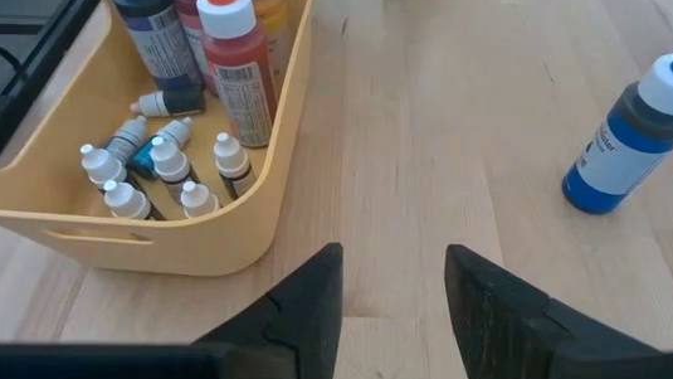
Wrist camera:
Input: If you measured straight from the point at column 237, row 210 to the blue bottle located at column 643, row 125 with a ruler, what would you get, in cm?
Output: roughly 18.6 cm
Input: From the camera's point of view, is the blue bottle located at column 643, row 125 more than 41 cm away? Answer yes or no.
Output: no
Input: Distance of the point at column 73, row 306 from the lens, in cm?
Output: roughly 21.9 cm
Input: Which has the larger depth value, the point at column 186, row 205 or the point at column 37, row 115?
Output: the point at column 37, row 115
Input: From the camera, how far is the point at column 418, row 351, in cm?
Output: roughly 19.6 cm
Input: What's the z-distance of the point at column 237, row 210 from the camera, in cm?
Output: roughly 15.9 cm
